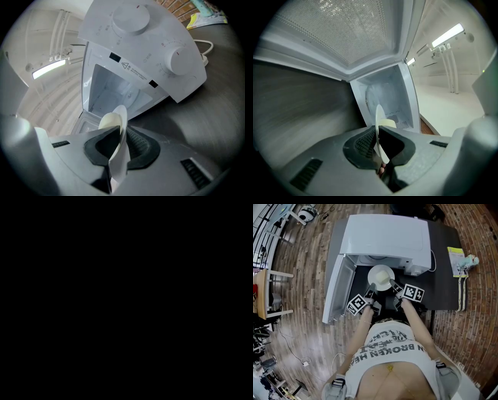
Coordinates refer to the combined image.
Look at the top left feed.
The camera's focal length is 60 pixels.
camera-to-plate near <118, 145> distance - 9.6 cm
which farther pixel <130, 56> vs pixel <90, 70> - Pixel <90, 70>
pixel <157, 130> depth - 13.7 cm
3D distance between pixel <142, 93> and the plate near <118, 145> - 18.4 cm
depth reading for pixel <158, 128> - 13.8 cm
